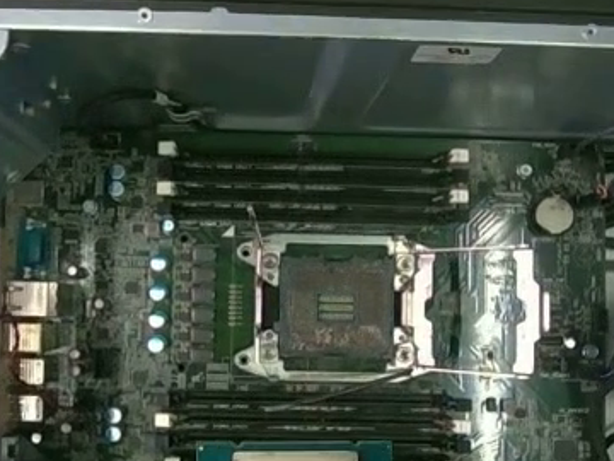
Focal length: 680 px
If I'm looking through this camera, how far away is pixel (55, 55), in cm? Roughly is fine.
I'd estimate 23 cm.
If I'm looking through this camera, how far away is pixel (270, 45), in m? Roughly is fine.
Roughly 0.22 m.
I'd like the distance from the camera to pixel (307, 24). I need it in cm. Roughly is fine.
21 cm.
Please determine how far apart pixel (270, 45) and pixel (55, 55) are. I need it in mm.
approx 77 mm
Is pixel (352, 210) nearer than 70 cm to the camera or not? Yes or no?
Yes
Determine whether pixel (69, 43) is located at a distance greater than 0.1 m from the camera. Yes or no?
Yes
